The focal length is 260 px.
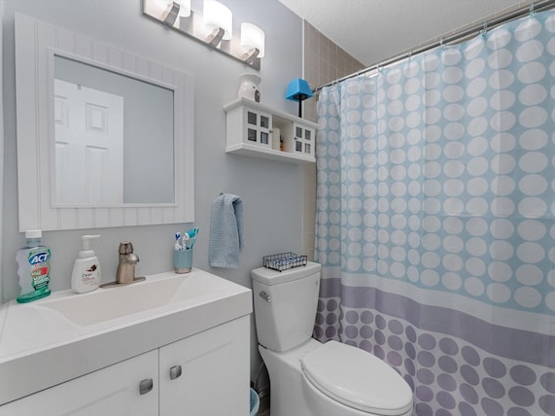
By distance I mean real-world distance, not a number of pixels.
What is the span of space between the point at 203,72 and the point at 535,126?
1374mm

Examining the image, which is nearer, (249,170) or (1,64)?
(1,64)

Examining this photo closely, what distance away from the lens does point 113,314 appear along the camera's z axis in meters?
0.90

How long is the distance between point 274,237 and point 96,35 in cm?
115

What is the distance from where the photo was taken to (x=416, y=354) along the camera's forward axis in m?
1.26

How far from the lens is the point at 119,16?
98 centimetres

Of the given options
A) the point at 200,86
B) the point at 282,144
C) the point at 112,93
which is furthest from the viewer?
the point at 282,144

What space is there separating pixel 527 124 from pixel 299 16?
4.47 ft

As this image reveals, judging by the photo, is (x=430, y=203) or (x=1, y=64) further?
(x=430, y=203)

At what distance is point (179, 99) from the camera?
113 cm

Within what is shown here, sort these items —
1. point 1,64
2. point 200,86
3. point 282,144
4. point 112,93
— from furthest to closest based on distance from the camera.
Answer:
1. point 282,144
2. point 200,86
3. point 112,93
4. point 1,64

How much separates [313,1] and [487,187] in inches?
53.3

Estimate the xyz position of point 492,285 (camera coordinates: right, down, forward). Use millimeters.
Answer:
(894, 321, 1070)

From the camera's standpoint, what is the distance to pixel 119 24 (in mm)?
986

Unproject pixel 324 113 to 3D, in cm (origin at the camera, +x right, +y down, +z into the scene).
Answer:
(29, -59, 163)

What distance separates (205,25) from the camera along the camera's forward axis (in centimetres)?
117

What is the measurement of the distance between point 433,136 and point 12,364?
61.0 inches

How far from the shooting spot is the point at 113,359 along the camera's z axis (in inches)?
24.0

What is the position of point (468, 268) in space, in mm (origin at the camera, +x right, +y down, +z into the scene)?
(842, 266, 1132)

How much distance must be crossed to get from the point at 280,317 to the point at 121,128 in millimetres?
1070

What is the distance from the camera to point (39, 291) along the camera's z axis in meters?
0.81

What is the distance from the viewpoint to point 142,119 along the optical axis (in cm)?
106
